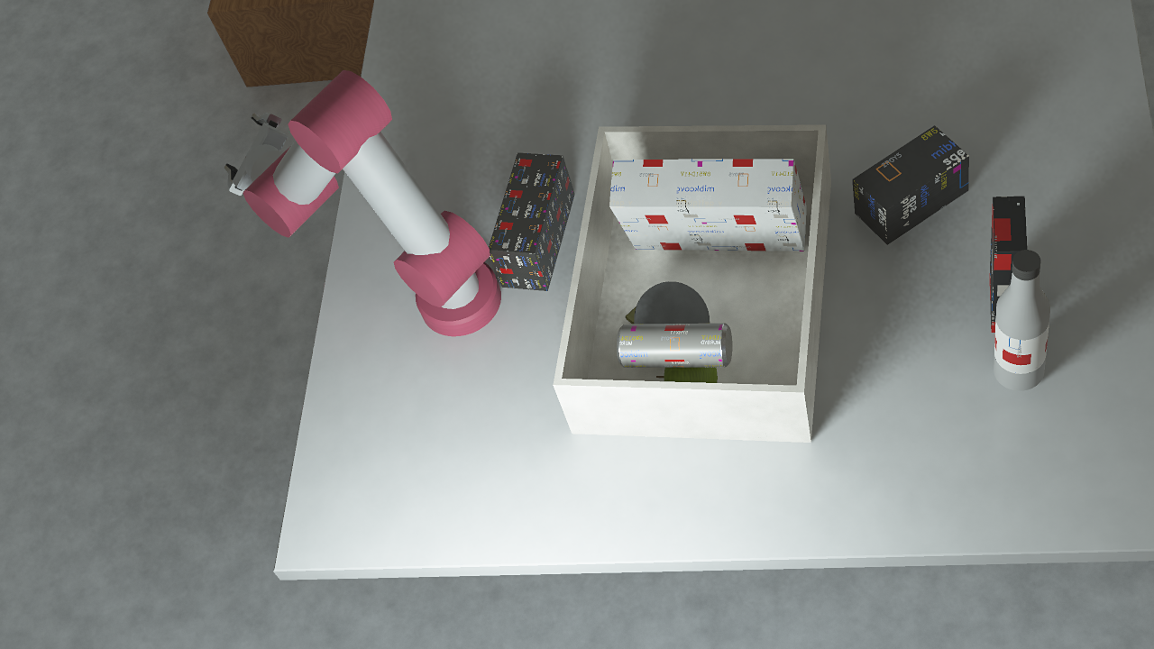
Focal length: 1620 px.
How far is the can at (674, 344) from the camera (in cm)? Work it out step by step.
True size ≈ 13.9 cm
Edges: (617, 346), (731, 344)
Apparent size = √((731 - 617)² + (346 - 344)²) = 114 px
Depth = focal length · true size / apparent size = 1620 · 13.9 / 114 = 197.5 cm
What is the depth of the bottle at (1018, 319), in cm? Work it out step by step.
True size ≈ 5.8 cm
Edges: (996, 318), (1048, 322)
Apparent size = √((1048 - 996)² + (322 - 318)²) = 52 px
Depth = focal length · true size / apparent size = 1620 · 5.8 / 52 = 180.7 cm
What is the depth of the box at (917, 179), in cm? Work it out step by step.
True size ≈ 15.5 cm
Edges: (860, 218), (962, 150)
Apparent size = √((962 - 860)² + (218 - 150)²) = 123 px
Depth = focal length · true size / apparent size = 1620 · 15.5 / 123 = 204.1 cm
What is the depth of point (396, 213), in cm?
201.8
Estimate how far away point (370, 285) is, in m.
2.234
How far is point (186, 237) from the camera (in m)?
3.593
